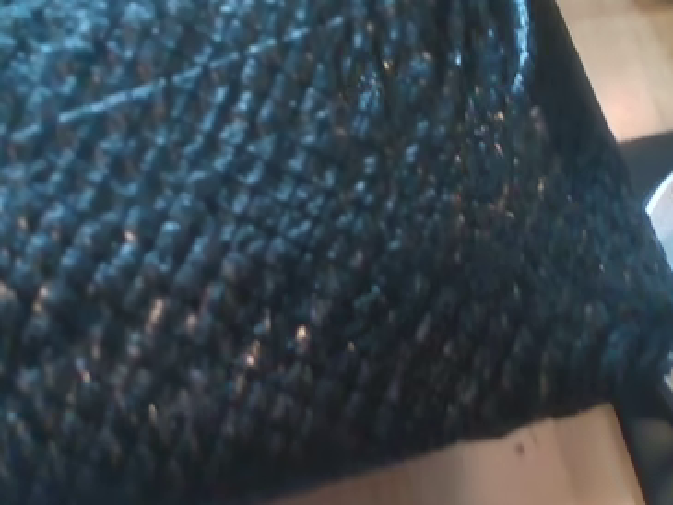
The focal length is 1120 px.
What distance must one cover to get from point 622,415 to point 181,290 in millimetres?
197

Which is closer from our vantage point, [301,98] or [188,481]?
[188,481]

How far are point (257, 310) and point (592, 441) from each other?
17.4cm

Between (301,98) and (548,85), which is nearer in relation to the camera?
(301,98)

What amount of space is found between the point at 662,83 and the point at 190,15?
0.223m

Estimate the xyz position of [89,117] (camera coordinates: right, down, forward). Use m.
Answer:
(-0.063, -0.034, 0.287)

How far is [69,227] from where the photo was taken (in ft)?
0.905

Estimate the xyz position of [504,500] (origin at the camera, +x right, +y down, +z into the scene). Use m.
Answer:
(0.058, 0.086, 0.390)

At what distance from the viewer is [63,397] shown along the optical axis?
0.264 m

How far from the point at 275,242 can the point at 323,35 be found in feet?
0.210

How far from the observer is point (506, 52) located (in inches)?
12.91

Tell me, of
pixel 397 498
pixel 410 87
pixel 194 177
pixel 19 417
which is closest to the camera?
pixel 19 417

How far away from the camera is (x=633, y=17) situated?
45.5cm

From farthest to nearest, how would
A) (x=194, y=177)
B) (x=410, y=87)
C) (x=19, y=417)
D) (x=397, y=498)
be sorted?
1. (x=397, y=498)
2. (x=410, y=87)
3. (x=194, y=177)
4. (x=19, y=417)

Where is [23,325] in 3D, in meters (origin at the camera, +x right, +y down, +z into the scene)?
(-0.074, 0.017, 0.266)

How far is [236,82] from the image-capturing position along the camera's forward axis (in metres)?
0.301

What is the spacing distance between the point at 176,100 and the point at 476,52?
0.294 ft

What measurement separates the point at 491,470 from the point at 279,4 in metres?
0.179

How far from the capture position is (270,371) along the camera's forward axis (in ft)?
0.916

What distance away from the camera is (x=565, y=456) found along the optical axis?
400 millimetres

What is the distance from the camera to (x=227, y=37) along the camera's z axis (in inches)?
12.01

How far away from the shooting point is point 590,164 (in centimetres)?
32.5

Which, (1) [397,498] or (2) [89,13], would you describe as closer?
(2) [89,13]
